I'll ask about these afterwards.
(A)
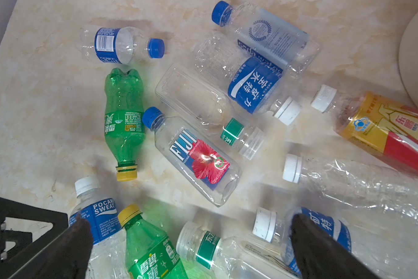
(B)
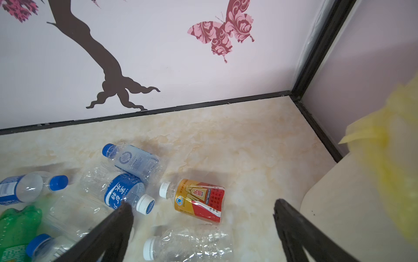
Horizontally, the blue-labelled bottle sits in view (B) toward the left.
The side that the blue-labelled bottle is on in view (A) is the left.
